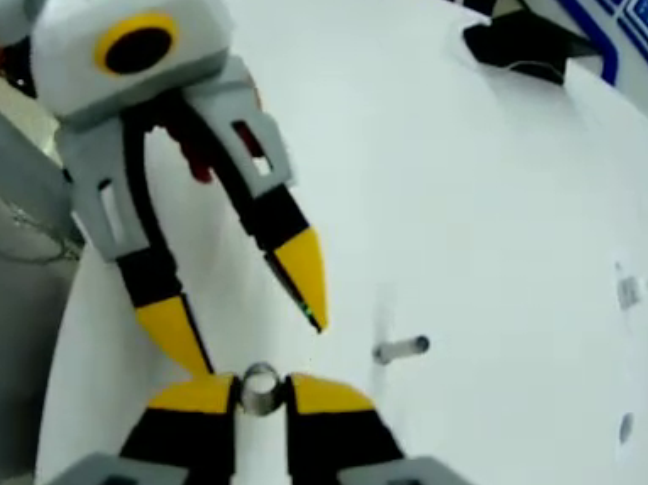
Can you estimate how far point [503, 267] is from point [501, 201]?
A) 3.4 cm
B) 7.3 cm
B) 7.3 cm
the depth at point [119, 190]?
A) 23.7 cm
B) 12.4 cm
B) 12.4 cm
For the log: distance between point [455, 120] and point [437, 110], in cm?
2.5 cm
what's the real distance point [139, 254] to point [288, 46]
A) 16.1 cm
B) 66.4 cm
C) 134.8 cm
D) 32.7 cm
D) 32.7 cm
